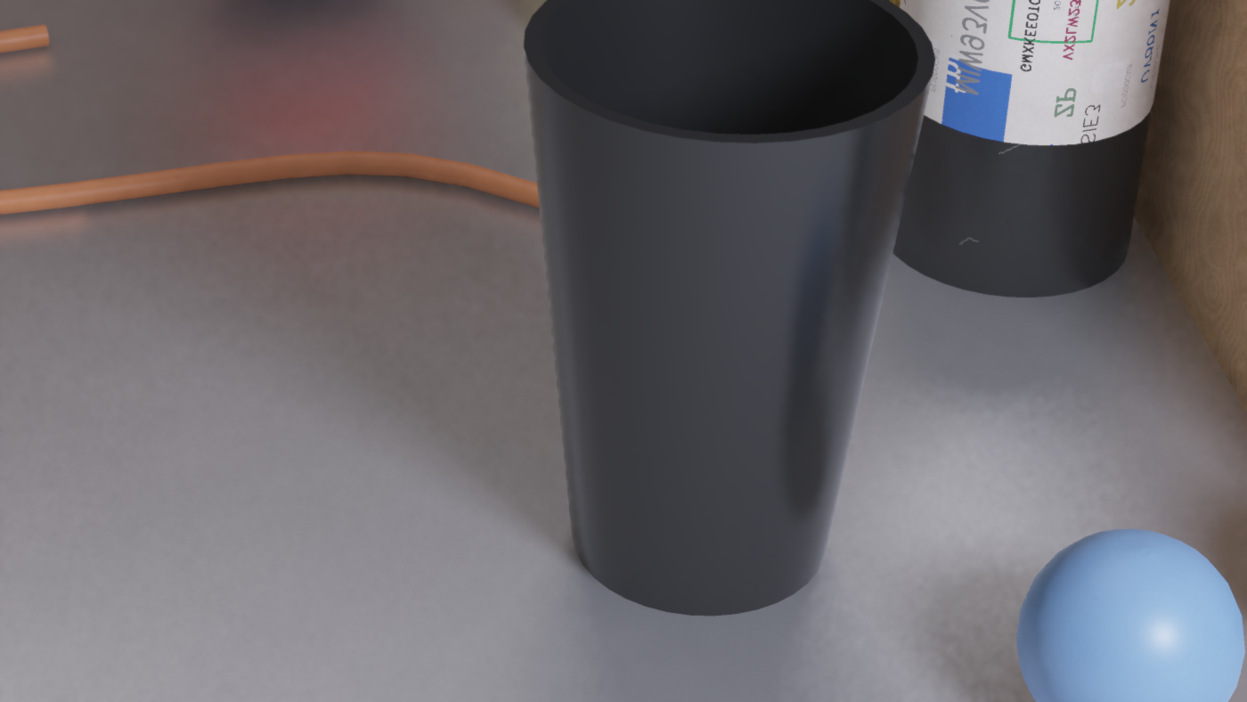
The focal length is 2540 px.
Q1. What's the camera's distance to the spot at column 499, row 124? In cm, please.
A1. 64.9

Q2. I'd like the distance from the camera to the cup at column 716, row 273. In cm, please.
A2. 43.4

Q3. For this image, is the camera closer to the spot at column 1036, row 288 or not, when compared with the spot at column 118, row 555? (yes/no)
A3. no

